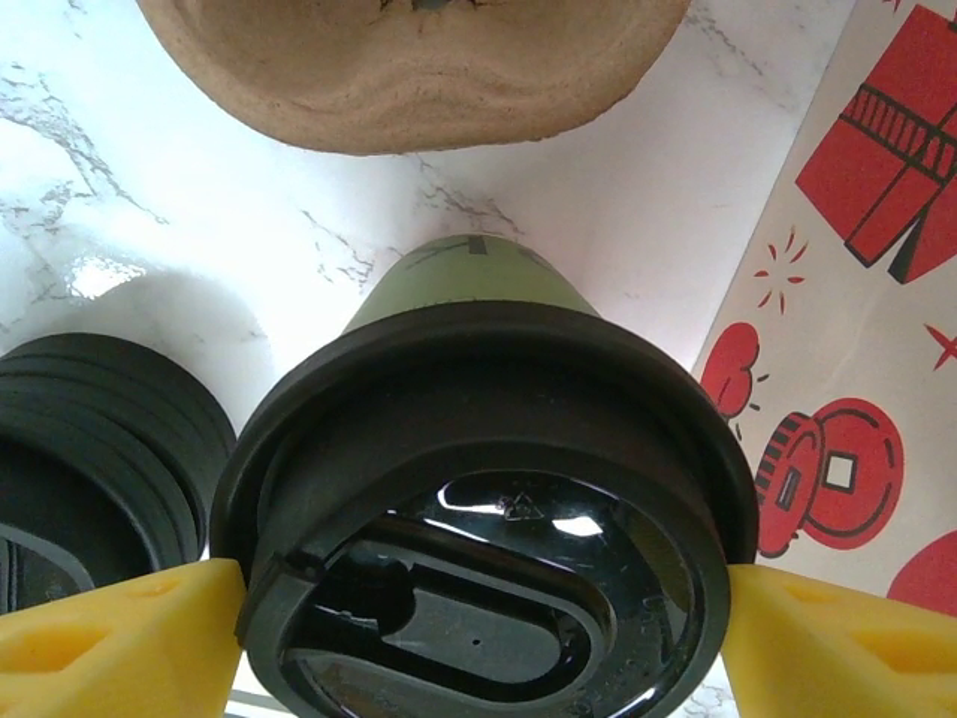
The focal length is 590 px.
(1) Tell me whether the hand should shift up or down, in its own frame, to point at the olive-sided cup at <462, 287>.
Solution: up
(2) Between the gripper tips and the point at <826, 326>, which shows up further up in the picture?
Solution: the point at <826, 326>
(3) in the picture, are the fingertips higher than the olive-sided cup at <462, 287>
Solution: no
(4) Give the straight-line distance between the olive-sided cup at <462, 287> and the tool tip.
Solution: about 52 mm
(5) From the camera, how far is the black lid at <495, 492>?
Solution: about 76 mm
